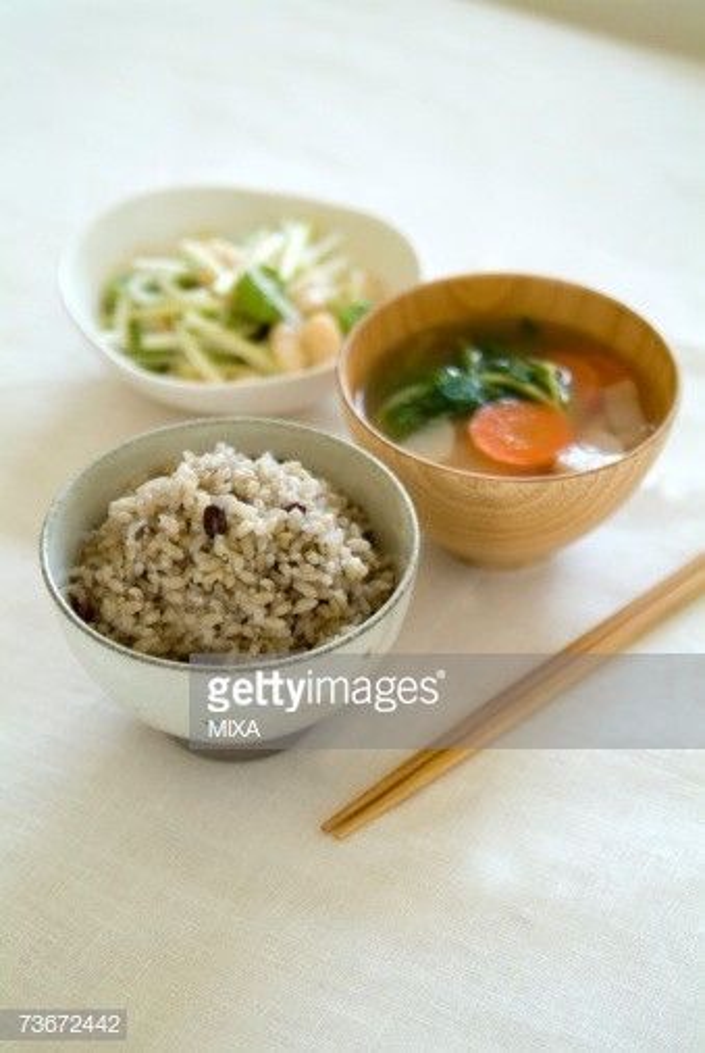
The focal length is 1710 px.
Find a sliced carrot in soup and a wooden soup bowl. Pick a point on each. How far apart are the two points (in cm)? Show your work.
Sliced carrot in soup: pixel (520, 433), depth: about 61.3 cm
Wooden soup bowl: pixel (510, 500), depth: about 56.4 cm
Gap in the image plane: about 2.6 cm
Depth gap = 61.3 - 56.4 = 4.9 cm
Straight-line distance = sqrt(gap in the image plane^2 + depth gap^2) = sqrt(2.6^2 + 4.9^2) = 5.5 cm
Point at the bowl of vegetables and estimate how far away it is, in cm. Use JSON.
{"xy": [229, 292], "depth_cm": 69.9}
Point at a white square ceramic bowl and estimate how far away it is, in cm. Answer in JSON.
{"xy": [225, 219], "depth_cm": 75.4}
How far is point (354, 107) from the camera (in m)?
0.871
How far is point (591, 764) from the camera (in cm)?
55.7
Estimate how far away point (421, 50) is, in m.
0.908
